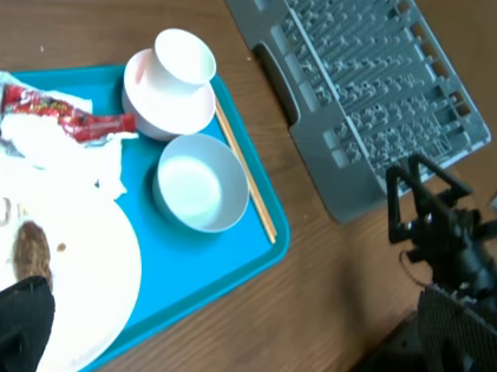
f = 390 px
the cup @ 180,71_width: 8 cm
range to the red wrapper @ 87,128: 40 cm
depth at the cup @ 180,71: 43 cm
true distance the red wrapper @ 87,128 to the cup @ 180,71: 12 cm
